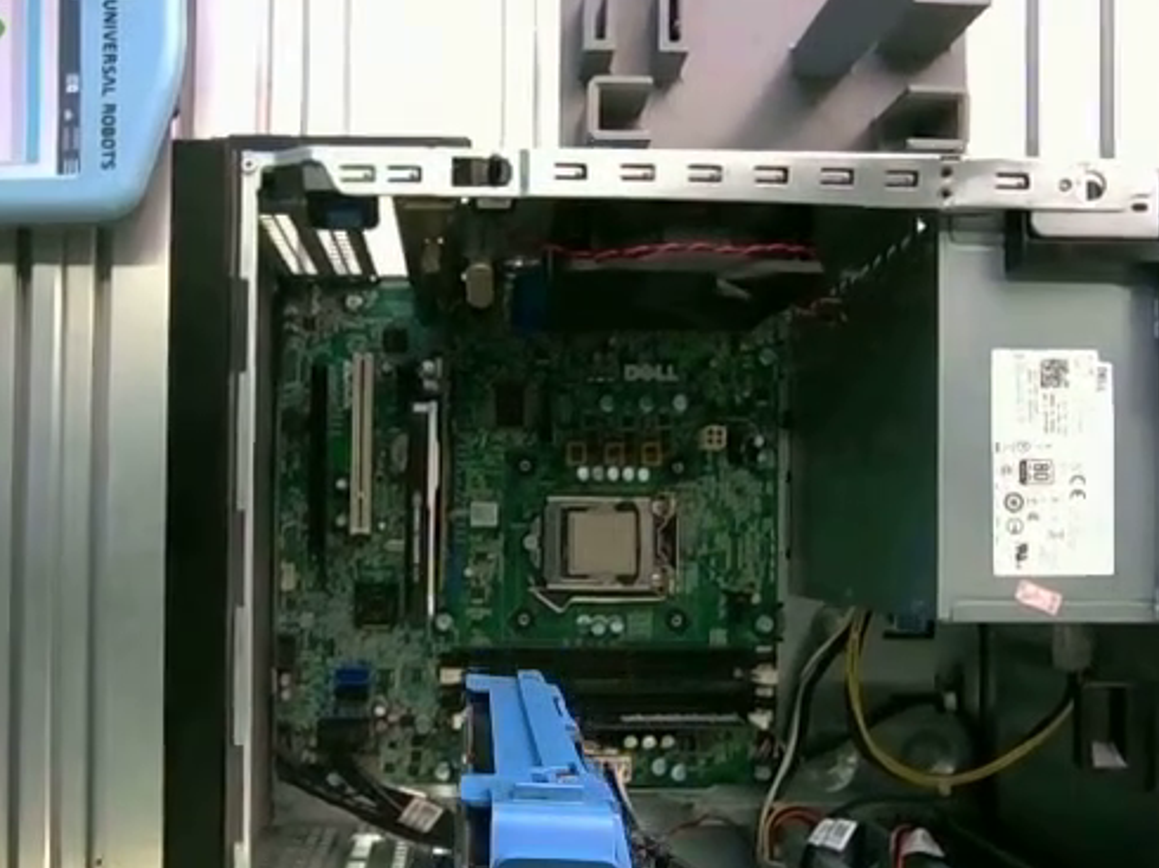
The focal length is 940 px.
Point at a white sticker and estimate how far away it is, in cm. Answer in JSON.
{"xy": [1051, 393], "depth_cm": 31.9}
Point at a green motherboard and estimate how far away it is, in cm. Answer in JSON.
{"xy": [504, 495], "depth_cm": 45.6}
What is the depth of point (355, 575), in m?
0.453
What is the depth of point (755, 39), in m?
0.470
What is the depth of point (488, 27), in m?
0.473
